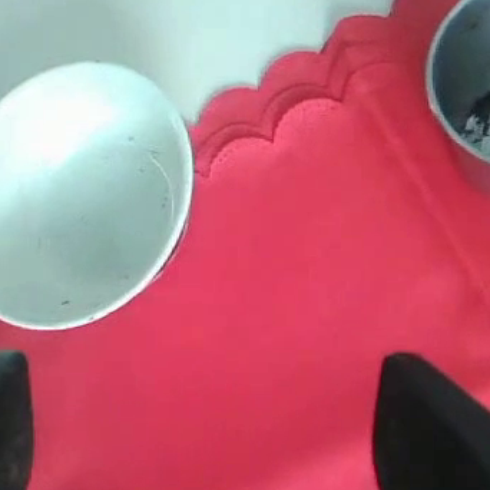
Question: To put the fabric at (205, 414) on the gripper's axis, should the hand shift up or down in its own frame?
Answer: down

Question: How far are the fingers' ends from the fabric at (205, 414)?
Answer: 209 millimetres

